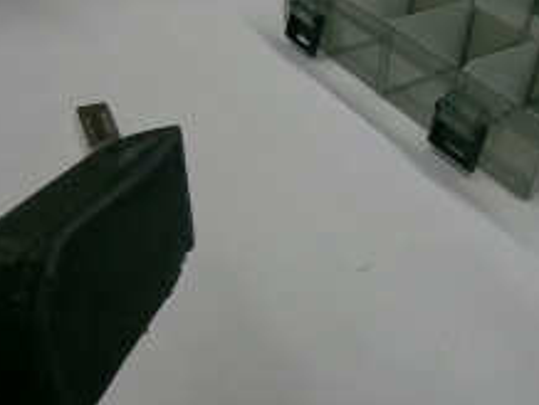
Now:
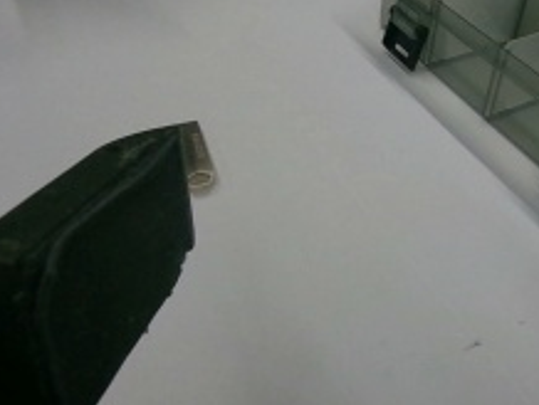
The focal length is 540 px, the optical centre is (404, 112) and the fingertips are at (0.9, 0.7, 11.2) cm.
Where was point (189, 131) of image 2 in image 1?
[97, 112]
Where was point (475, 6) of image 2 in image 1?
out of view
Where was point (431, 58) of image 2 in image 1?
[330, 44]
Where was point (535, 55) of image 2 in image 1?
[418, 33]
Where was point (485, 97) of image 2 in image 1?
[378, 73]
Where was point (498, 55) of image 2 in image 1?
[385, 33]
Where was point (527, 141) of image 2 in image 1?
[418, 111]
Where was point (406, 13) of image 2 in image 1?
[305, 4]
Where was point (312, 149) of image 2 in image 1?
[217, 123]
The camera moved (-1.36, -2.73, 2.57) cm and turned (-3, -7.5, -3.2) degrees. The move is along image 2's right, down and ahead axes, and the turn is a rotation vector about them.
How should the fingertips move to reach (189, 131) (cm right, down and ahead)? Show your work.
Same point in image 1: (97, 112)
Lens distortion: small
Corrected for the turn = (97, 112) rotated by (3, 7.5, 3.2) degrees = (185, 70)
Parallax in y = 70 - 131 = -61 px
Pixels from centre = 70 - 112 = -42 px
Depth = (focal length * move down - pixels from centre * move ahead) / parallax = (540 * (-2.73) - (-42) * 2.57) / (-61) = (-1474.2 - (-107.94)) / (-61) = -1366.26 / (-61) = 22.4 cm
Right of the camera = (x - centre x) * depth / focal length = (189 - 404) * 22.4 / 540 = -8.9 cm
Down from the camera = (y - centre y) * depth / focal length = (131 - 112) * 22.4 / 540 = 0.8 cm
From the fingertips = (right, down, depth) - fingertips = (-8.9, 0.8, 22.4) - (0.9, 0.7, 11.2) = (-9.8, 0.1, 11.2) cm
Would the fingertips close on that exact spot? no
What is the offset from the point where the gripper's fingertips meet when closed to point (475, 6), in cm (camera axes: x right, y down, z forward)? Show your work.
Same point in image 1: out of view, so can't triangulate
Depth ≈ 27.9 cm
Right of the camera = (x - centre x) * depth / focal length = (475 - 404) * 27.9 / 540 = 3.7 cm
Down from the camera = (y - centre y) * depth / focal length = (6 - 112) * 27.9 / 540 = -5.5 cm
From the fingertips = (right, down, depth) - fingertips = (3.7, -5.5, 27.9) - (0.9, 0.7, 11.2) = (2.8, -6.2, 16.7) cm
Would the fingertips close on that exact spot? no
